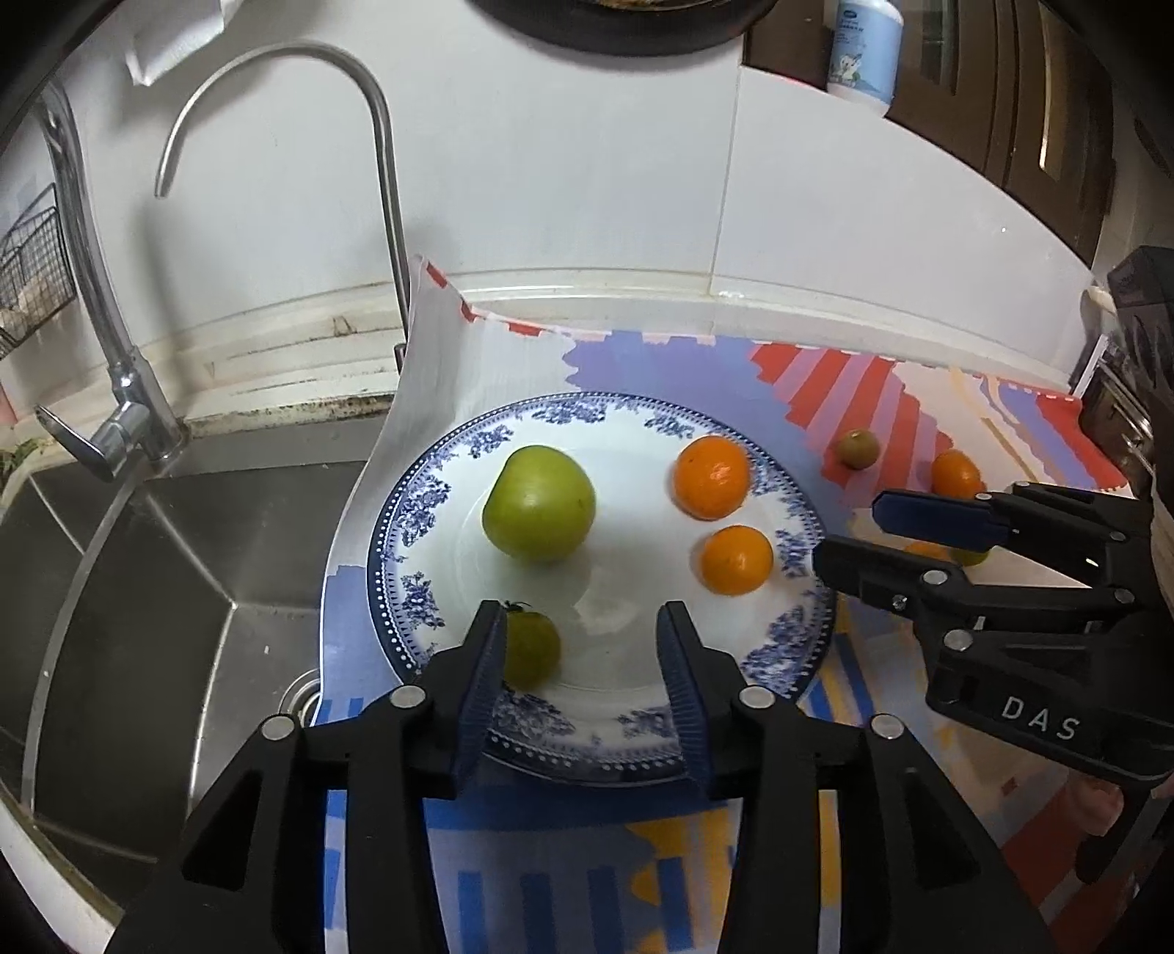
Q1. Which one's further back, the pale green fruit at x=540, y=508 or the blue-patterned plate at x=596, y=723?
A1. pale green fruit

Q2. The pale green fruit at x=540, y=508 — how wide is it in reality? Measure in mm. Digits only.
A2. 43

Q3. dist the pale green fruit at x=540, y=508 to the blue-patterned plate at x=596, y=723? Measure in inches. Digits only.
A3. 3.4

